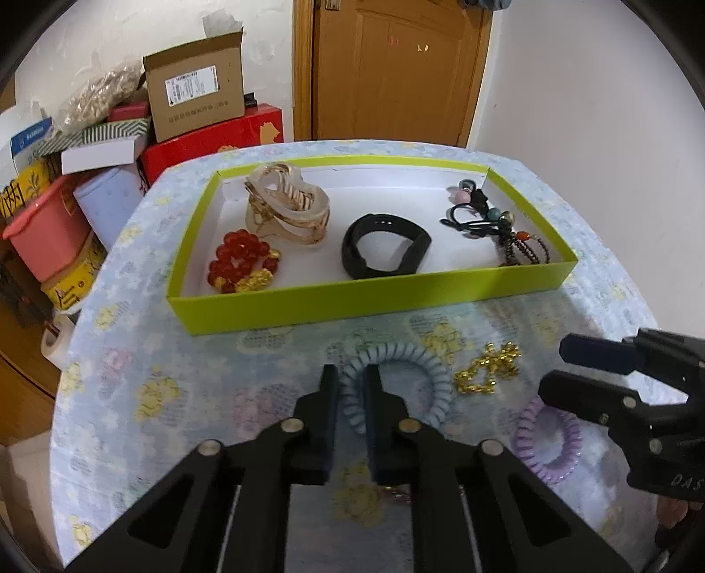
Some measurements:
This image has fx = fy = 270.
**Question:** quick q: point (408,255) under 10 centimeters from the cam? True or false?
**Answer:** false

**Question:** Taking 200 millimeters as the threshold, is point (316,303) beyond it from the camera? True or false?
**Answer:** false

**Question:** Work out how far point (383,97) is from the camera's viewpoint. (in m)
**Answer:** 0.797 meters or so.

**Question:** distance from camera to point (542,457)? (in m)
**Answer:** 0.100 meters or so.

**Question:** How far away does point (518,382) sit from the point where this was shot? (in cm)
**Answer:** The depth is 12.9 centimeters.

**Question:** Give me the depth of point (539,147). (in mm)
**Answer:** 860 millimeters.

